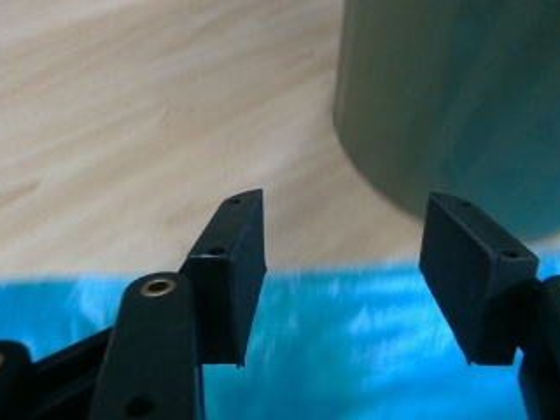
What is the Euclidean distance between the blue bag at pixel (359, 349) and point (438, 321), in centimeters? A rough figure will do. Close to 4 centimeters.
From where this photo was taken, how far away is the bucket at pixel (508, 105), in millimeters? Its depth is about 118 millimeters.
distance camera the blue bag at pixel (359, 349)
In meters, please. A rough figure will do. About 0.15 meters from the camera.
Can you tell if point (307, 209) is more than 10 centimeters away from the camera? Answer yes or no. yes
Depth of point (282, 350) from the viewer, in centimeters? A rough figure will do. Depth: 15 centimeters.
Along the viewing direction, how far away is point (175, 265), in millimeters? Maybe 164 millimeters.
